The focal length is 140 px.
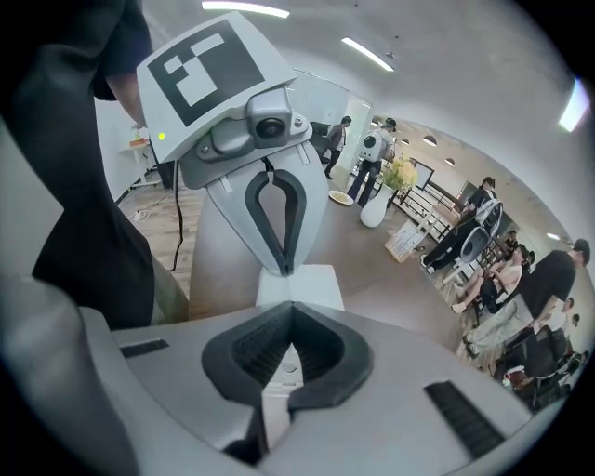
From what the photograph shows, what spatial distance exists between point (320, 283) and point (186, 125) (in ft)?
0.55

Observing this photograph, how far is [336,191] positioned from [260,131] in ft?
2.77

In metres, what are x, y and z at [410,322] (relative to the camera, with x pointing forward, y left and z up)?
(0.304, -0.337, -0.255)

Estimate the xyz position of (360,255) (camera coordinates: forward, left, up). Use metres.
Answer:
(0.472, -0.230, -0.071)

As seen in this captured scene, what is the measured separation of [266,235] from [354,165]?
508.2cm

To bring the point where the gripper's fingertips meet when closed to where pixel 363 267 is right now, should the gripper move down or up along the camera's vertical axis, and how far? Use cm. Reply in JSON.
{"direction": "down", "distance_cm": 5.3}

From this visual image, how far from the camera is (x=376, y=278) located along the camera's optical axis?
1.335ft

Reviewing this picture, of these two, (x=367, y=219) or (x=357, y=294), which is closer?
(x=357, y=294)

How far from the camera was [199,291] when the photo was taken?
0.27 meters

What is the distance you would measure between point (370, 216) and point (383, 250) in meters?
0.17

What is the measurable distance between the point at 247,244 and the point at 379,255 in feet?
1.76

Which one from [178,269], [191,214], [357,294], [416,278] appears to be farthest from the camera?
[191,214]

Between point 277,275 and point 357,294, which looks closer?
point 277,275

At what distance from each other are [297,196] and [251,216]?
0.04m

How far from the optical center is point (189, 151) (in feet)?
0.26

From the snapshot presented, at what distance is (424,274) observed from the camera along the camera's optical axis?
1.525 ft

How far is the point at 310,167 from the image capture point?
0.10 metres

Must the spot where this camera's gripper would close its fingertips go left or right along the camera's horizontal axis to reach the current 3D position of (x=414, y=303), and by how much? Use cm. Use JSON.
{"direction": "right", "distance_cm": 39.8}

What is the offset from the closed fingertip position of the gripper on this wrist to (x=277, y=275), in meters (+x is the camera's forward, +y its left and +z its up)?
(0.017, 0.010, 0.016)

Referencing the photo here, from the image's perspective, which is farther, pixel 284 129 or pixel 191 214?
pixel 191 214

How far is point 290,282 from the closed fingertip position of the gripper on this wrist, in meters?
0.02

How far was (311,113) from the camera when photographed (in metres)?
2.81

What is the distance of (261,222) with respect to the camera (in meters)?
0.11

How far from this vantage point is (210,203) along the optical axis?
1.649 feet

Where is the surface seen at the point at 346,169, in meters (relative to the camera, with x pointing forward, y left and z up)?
(4.189, -1.650, 2.146)

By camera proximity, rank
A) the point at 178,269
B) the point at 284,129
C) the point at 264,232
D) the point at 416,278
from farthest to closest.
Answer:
the point at 178,269
the point at 416,278
the point at 264,232
the point at 284,129

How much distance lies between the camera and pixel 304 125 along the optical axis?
0.09 m
